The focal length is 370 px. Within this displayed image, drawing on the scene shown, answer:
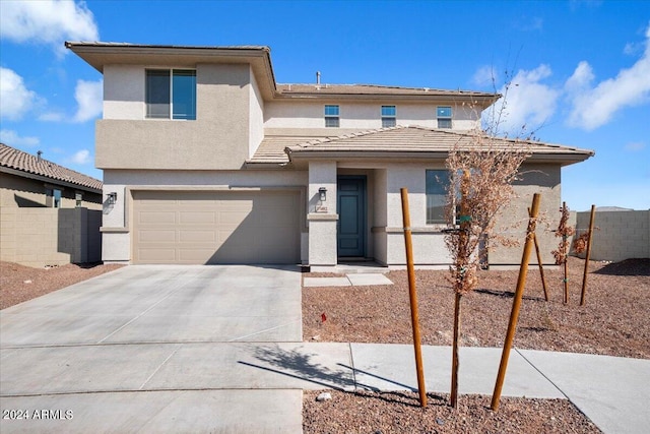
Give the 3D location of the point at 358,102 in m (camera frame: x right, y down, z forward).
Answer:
(1.43, -4.96, 15.79)

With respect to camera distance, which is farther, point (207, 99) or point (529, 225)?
point (207, 99)

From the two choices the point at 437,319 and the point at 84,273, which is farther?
the point at 84,273

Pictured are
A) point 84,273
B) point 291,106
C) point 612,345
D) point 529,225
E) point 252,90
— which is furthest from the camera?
point 291,106

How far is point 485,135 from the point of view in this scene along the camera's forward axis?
3.76 metres

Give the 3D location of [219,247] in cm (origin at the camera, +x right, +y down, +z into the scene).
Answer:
(-358, 104, 1246)

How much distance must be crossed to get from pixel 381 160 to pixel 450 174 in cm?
720

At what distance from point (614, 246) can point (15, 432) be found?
16637mm

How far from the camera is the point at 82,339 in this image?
551 cm

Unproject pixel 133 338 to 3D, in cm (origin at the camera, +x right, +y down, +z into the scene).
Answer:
(-290, 185, 554)

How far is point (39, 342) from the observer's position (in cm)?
544

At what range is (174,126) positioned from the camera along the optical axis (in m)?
12.3

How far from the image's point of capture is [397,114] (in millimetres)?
16047

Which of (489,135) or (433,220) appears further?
(433,220)

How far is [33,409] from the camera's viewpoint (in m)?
3.67

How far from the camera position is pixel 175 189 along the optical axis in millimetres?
12383

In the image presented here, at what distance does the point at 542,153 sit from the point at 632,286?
13.4ft

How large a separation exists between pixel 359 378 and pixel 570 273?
9.24m

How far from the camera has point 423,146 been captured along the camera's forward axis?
1079cm

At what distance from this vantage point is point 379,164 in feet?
36.2

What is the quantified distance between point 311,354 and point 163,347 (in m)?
2.16

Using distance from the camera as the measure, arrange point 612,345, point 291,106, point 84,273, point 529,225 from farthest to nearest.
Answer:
point 291,106 > point 84,273 > point 612,345 > point 529,225

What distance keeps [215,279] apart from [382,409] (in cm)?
727
